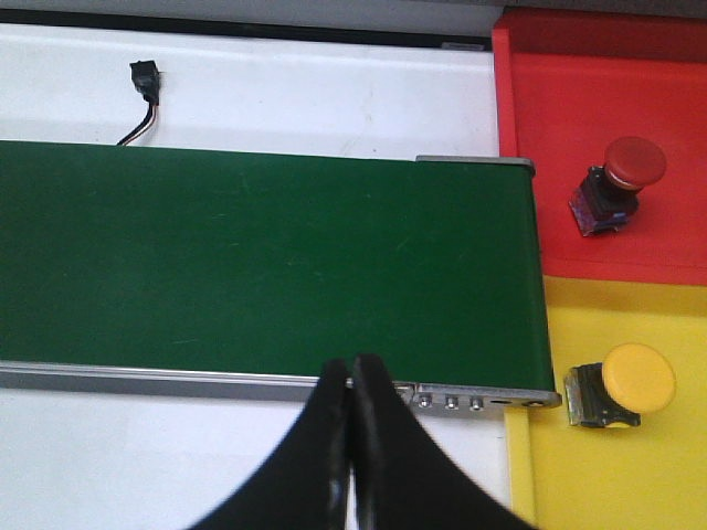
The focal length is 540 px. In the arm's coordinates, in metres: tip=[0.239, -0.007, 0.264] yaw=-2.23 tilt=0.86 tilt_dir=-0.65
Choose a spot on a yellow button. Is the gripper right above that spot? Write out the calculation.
Yellow button: at (639, 375)
Spot straight below the gripper: (369, 500)
Error right in the picture ≈ 0.147 m
Error up in the picture ≈ 0.054 m
Picture right, in the arm's axes = (cos(yaw), sin(yaw)) = (cos(-2.23), sin(-2.23)) = (-0.612, -0.790)
Picture up, in the arm's axes = (-sin(yaw), cos(yaw)) = (0.790, -0.612)
Move = error right · picture right + error up · picture up = 0.147 · (-0.612, -0.790) + 0.054 · (0.790, -0.612) = (-0.047, -0.149) m
Target = tip + move = (0.239, -0.007) + (-0.047, -0.149) = (0.192, -0.156) m
Length of the move = √((-0.047)² + (-0.149)²) = 0.156 m
Lined up (within 0.02 m)? 0.156 ≥ 0.02, so no
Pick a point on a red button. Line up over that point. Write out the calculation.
Red button: at (634, 162)
Spot straight below the gripper: (369, 500)
Error right in the picture ≈ 0.178 m
Error up in the picture ≈ 0.192 m
Picture right, in the arm's axes = (cos(yaw), sin(yaw)) = (cos(-2.23), sin(-2.23)) = (-0.612, -0.790)
Picture up, in the arm's axes = (-sin(yaw), cos(yaw)) = (0.790, -0.612)
Move = error right · picture right + error up · picture up = 0.178 · (-0.612, -0.790) + 0.192 · (0.790, -0.612) = (0.043, -0.258) m
Target = tip + move = (0.239, -0.007) + (0.043, -0.258) = (0.282, -0.265) m
Length of the move = √(0.043² + (-0.258)²) = 0.262 m
Lined up before the move (within 0.02 m)? 0.262 ≥ 0.02, so no
